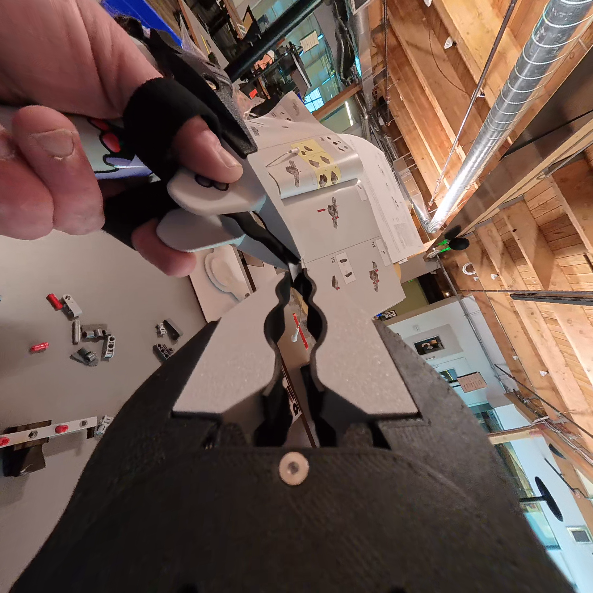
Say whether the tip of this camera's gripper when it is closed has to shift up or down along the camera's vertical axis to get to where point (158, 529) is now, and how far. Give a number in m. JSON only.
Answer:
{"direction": "down", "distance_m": 0.054}

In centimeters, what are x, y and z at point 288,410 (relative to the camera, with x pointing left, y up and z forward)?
(1.7, -24.2, 52.7)

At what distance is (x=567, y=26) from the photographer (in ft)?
4.492

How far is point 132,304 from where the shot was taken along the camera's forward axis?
1.034ft

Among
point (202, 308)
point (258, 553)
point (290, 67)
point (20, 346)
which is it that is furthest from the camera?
point (290, 67)

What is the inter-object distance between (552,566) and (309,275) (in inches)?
4.14

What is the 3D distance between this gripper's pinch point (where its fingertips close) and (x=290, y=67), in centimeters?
253.5

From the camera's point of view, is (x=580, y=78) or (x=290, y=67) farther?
(x=290, y=67)

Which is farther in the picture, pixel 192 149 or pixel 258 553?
pixel 192 149

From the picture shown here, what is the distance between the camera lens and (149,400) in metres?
0.066

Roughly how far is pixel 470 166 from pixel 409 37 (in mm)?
2974

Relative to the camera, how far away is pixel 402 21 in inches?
164.49

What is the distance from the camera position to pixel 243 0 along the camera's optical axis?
15.706ft

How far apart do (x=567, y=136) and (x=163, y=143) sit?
3.001 metres

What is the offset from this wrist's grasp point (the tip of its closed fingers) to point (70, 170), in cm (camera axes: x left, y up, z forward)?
(8.9, 3.4, -5.5)

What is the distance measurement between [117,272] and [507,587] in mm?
387

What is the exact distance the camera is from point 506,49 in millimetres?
2681

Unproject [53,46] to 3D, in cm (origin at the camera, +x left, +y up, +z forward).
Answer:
(8.7, 9.0, 8.9)

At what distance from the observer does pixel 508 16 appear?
1.964 meters

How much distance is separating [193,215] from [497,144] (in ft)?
11.393

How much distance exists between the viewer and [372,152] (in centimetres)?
58.6

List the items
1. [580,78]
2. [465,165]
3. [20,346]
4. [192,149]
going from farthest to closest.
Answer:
[465,165], [580,78], [20,346], [192,149]

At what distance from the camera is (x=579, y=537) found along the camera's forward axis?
4488 millimetres

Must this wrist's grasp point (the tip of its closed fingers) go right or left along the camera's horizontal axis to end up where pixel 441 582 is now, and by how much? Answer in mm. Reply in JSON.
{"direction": "right", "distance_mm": 21}

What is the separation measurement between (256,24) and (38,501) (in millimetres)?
5765

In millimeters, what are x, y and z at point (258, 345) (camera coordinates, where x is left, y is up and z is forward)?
(13, -16, 83)
